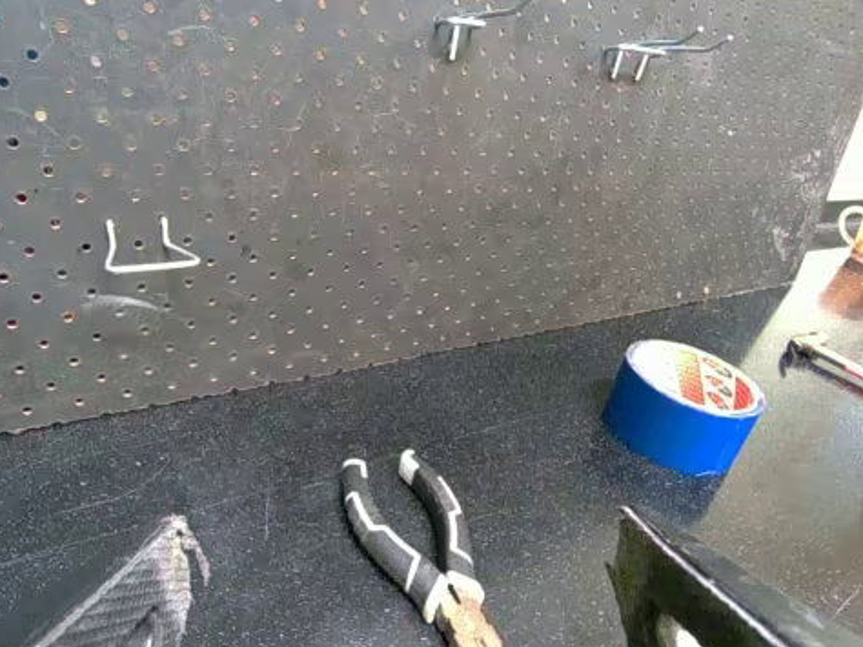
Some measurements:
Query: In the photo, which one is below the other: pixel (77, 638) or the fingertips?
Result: Pixel (77, 638)
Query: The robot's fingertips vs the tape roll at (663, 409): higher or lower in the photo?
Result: Lower
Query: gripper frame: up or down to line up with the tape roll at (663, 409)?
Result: Down
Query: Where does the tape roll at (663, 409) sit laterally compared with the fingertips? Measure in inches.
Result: Right by 5.3 inches
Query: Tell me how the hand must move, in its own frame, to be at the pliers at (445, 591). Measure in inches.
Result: Right by 0.7 inches, down by 5.3 inches, forward by 4.1 inches
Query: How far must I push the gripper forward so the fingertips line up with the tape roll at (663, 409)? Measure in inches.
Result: Approx. 7.9 inches
